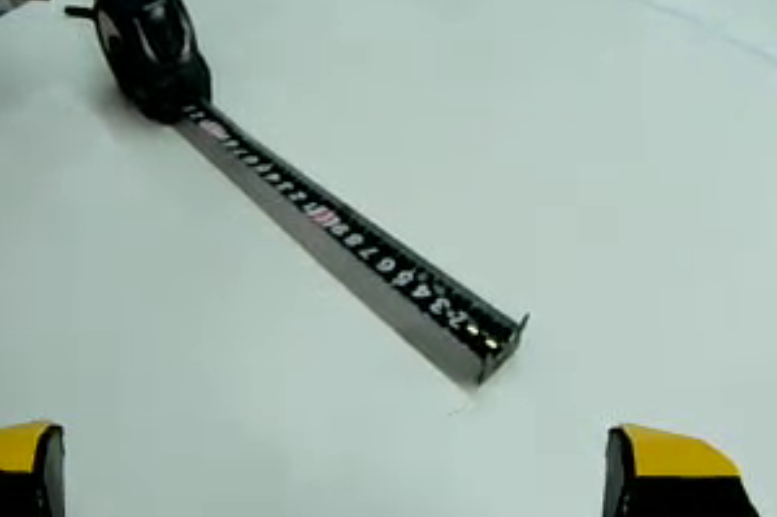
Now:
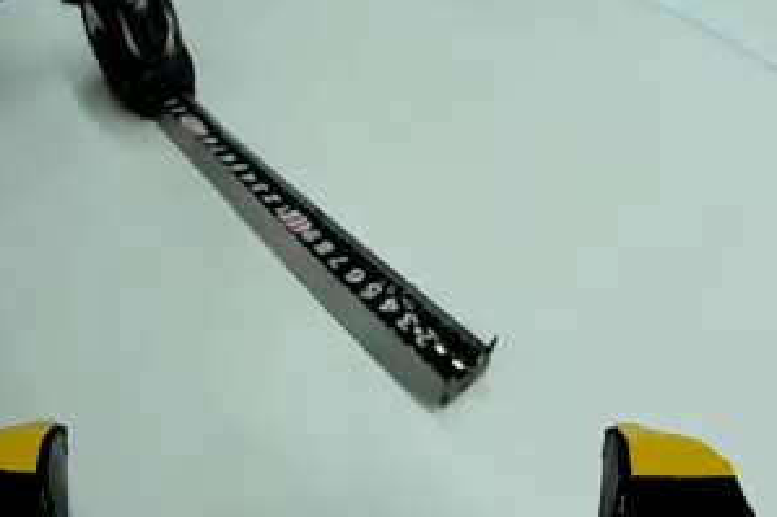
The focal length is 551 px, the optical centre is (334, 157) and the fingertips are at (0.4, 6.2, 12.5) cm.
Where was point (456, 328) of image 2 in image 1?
[487, 309]
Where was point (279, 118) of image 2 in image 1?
[296, 119]
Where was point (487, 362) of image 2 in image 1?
[518, 340]
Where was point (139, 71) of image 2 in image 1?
[156, 78]
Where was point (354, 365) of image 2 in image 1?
[382, 351]
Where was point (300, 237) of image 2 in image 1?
[329, 231]
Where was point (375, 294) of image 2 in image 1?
[407, 282]
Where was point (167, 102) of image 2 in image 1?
[185, 108]
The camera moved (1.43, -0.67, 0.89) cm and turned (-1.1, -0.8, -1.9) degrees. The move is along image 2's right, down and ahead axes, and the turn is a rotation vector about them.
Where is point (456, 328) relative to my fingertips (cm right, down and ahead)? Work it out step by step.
Same point in image 1: (487, 309)
Lens distortion: small
With the camera's turn undone = (487, 309) rotated by (1.1, 0.8, 1.9) degrees = (490, 303)
Shift in x = 490 - 456 = 34 px
Pixels from centre = 490 - 334 = 156 px
Depth = (focal length * move right - pixels from centre * move ahead) / shift = (551 * 1.43 - 156 * 0.89) / 34 = (787.93 - 138.84) / 34 = 649.09 / 34 = 19.1 cm
Right of the camera: about 4.4 cm
Down from the camera: about 6.3 cm
Offset = (right, down, depth) - fingertips = (4.4, 6.3, 19.1) - (0.4, 6.2, 12.5) = (4.0, 0.1, 6.6) cm
Between the fingers? no
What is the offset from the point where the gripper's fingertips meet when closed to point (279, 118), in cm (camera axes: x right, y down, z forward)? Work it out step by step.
Same point in image 1: (296, 119)
Lens distortion: small
With the camera's turn undone = (296, 119) rotated by (1.1, 0.8, 1.9) degrees = (305, 107)
Shift in x = 305 - 279 = 26 px
Pixels from centre = 305 - 334 = -29 px
Depth = (focal length * move right - pixels from centre * move ahead) / shift = (551 * 1.43 - (-29) * 0.89) / 26 = (787.93 - (-25.81)) / 26 = 813.74 / 26 = 31.3 cm
Right of the camera = (x - centre x) * depth / focal length = (279 - 334) * 31.3 / 551 = -3.1 cm
Down from the camera = (y - centre y) * depth / focal length = (118 - 157) * 31.3 / 551 = -2.2 cm
Offset = (right, down, depth) - fingertips = (-3.1, -2.2, 31.3) - (0.4, 6.2, 12.5) = (-3.5, -8.4, 18.8) cm
Between the fingers? no
